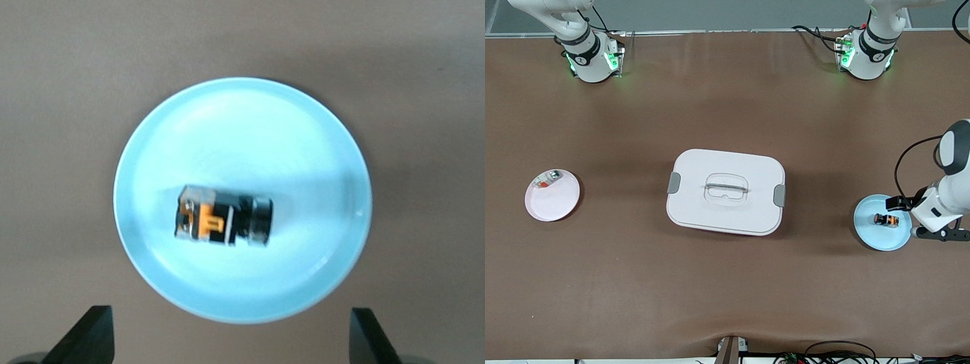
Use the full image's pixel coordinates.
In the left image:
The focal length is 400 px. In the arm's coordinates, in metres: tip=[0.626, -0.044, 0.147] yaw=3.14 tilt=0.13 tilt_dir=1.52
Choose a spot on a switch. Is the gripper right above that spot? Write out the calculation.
Switch: pixel (224, 218)
Where the gripper would land: (242, 228)
Offset right in the picture ≈ -0.012 m
Offset up in the picture ≈ 0.009 m
Picture right, in the arm's axes = (cos(yaw), sin(yaw)) = (cos(3.14), sin(3.14)) = (-1.000, 0.002)
Picture up, in the arm's axes = (-sin(yaw), cos(yaw)) = (-0.002, -1.000)
Move = offset right * picture right + offset up * picture up = -0.012 * (-1.000, 0.002) + 0.009 * (-0.002, -1.000) = (0.012, -0.009) m
Target = tip + move = (0.626, -0.044) + (0.012, -0.009) = (0.638, -0.053) m
Distance to move = sqrt(0.012^2 + (-0.009)^2) = 0.015 m
Lined up (within 0.02 m)? 0.015 < 0.02, so yes
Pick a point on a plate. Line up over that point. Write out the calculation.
Plate: pixel (327, 161)
Where the gripper would land: (242, 228)
Offset right in the picture ≈ 0.062 m
Offset up in the picture ≈ 0.042 m
Picture right, in the arm's axes = (cos(yaw), sin(yaw)) = (cos(3.14), sin(3.14)) = (-1.000, 0.002)
Picture up, in the arm's axes = (-sin(yaw), cos(yaw)) = (-0.002, -1.000)
Move = offset right * picture right + offset up * picture up = 0.062 * (-1.000, 0.002) + 0.042 * (-0.002, -1.000) = (-0.062, -0.042) m
Target = tip + move = (0.626, -0.044) + (-0.062, -0.042) = (0.564, -0.086) m
Distance to move = sqrt((-0.062)^2 + (-0.042)^2) = 0.075 m
Lined up before the move (within 0.02 m)? 0.075 >= 0.02, so no
